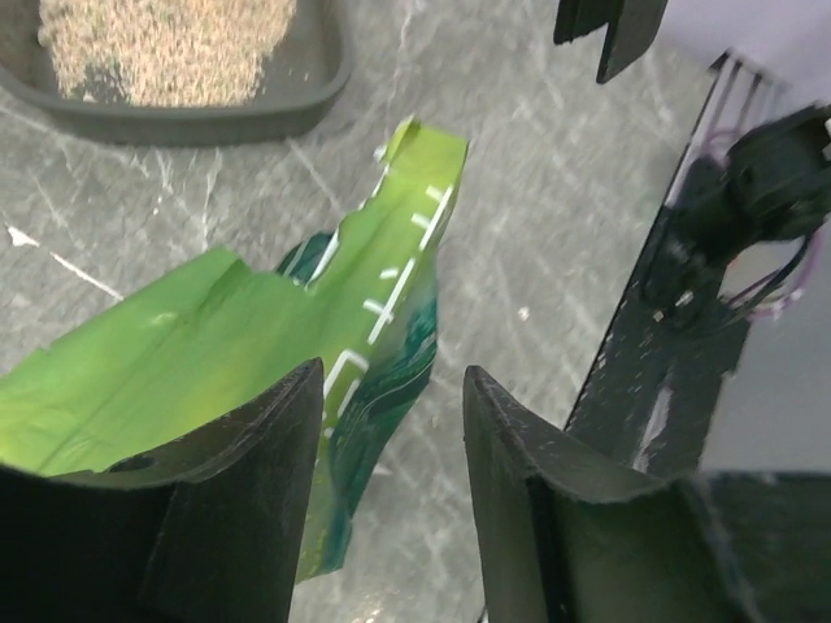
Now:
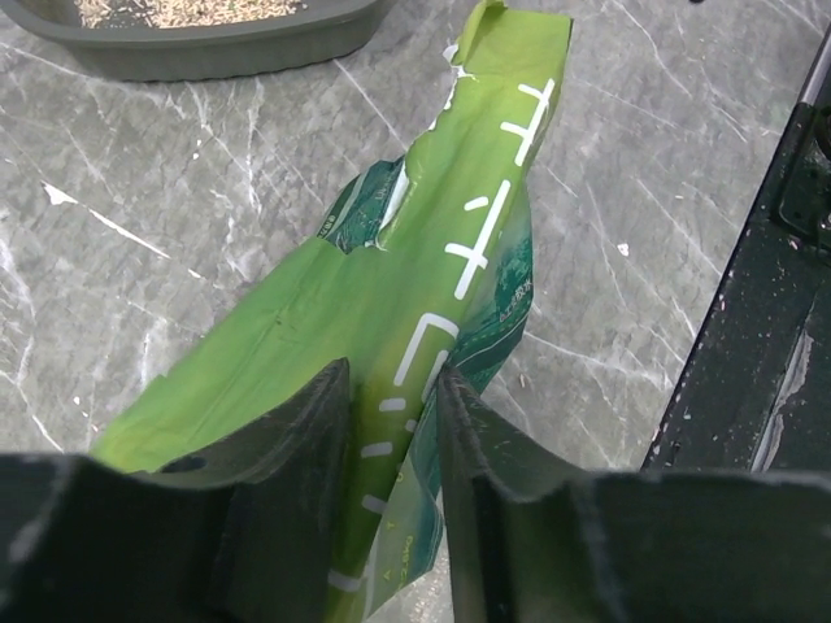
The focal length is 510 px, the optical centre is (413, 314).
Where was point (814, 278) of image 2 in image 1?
[673, 344]
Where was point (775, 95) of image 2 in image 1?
[646, 195]
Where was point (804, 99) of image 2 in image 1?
[666, 203]
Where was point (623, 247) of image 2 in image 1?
[524, 311]
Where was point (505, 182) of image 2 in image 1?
[411, 260]
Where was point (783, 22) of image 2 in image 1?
[651, 141]
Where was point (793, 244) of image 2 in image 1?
[656, 317]
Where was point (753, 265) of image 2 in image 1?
[626, 332]
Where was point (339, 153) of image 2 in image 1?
[286, 218]
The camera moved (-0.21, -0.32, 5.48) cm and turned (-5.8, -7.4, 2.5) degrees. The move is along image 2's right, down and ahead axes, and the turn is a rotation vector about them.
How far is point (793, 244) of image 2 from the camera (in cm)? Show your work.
Match in image 1: (656, 317)
Lens distortion: small
Corrected for the turn = (656, 317) rotated by (5.8, 7.4, -2.5) degrees = (743, 250)
Parallax in x = 743 − 793 = -50 px
Pixels from centre = 743 − 413 = 330 px
Depth = (focal length × move right − pixels from centre × move ahead) / parallax = (510 × (-0.21) − 330 × 5.48) / (-50) = (-107.1 − 1808.4) / (-50) = -1915.5 / (-50) = 38.3 cm
